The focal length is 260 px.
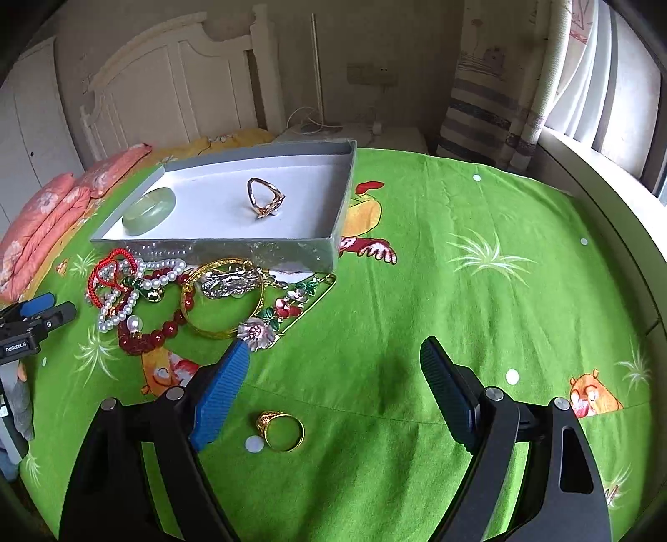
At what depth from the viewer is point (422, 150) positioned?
0.664 metres

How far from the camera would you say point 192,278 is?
16.5 cm

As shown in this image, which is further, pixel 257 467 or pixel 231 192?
pixel 231 192

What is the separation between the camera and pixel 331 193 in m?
0.240

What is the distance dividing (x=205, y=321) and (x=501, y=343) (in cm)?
19.2

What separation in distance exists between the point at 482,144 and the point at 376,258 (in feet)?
1.891

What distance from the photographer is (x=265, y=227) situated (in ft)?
0.702

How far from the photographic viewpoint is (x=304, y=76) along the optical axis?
0.736 m

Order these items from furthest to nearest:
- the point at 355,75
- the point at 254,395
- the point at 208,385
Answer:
the point at 355,75 > the point at 254,395 > the point at 208,385

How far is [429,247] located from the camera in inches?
7.37

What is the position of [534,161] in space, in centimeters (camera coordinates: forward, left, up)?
(33.8, -37.0, 21.3)

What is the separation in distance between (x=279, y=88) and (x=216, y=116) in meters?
0.327

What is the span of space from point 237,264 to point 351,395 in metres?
0.117

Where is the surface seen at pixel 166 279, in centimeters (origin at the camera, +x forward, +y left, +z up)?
(16.4, 12.8, -0.3)

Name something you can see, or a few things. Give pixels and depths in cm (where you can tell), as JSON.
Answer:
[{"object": "flower brooch", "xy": [257, 332], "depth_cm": 13.9}, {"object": "gold ring", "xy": [280, 432]}, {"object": "gold bangle", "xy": [221, 329]}, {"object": "pale green jade bangle", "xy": [149, 211]}, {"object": "pearl string", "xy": [125, 307]}, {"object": "rose-gold ring", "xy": [263, 202]}]

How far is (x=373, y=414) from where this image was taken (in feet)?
0.374

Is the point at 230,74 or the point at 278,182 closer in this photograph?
the point at 278,182

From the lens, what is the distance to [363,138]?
0.724m
